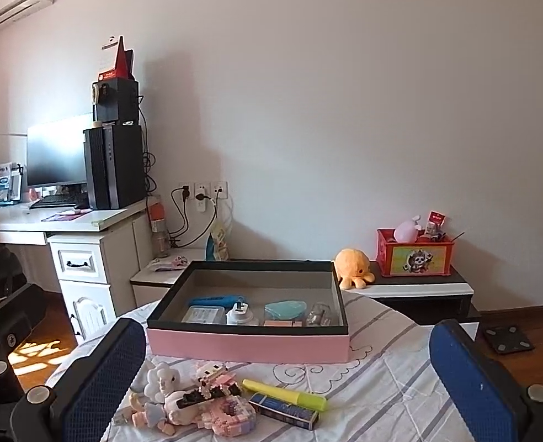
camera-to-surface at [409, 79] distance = 1.4 meters
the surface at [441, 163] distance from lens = 1.5 meters
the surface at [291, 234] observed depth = 1.7 meters
